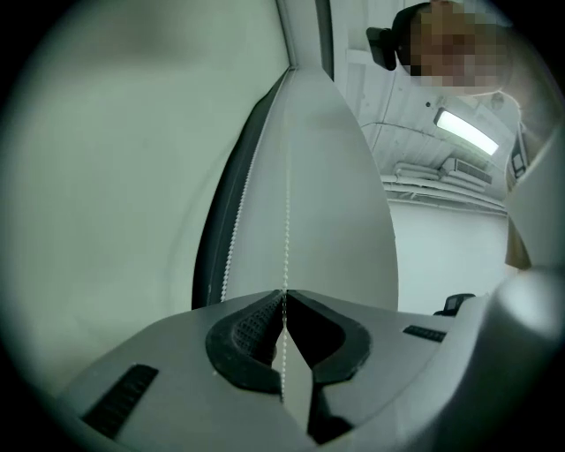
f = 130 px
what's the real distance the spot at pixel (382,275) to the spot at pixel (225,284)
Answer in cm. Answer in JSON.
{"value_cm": 21.7}
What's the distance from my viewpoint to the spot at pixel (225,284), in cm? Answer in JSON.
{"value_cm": 17.4}
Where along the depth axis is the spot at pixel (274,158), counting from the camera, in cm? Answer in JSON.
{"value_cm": 25.6}
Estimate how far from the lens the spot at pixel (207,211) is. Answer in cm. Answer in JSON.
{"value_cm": 17.4}
